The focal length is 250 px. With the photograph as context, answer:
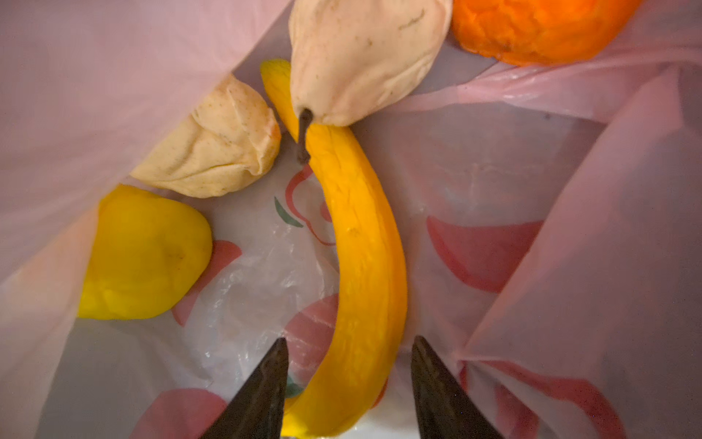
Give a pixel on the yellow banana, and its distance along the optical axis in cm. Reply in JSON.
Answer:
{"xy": [361, 247], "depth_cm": 10.2}

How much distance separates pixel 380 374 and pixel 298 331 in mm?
52

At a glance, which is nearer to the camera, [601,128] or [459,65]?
[601,128]

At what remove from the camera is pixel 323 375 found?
0.100m

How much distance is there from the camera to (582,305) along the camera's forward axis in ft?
0.332

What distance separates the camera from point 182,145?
0.107m

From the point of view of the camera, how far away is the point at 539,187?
0.110 meters

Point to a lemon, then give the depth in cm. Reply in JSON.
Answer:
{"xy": [144, 254], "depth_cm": 11.9}

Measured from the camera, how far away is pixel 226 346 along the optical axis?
0.462 ft

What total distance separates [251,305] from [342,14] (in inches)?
5.35

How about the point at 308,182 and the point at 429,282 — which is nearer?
the point at 429,282

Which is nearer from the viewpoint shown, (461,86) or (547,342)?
(547,342)

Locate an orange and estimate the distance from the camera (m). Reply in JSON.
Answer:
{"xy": [539, 26], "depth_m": 0.085}

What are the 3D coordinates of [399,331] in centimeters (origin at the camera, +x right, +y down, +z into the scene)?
(2.1, 4.5, 10.1)

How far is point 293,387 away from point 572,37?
0.589 feet

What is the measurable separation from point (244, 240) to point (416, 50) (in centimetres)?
12.6

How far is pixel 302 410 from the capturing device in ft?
0.329

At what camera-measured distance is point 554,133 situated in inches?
4.36

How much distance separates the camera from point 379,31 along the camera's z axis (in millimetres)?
80

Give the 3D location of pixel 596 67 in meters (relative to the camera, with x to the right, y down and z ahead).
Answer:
(0.110, -0.060, 0.108)
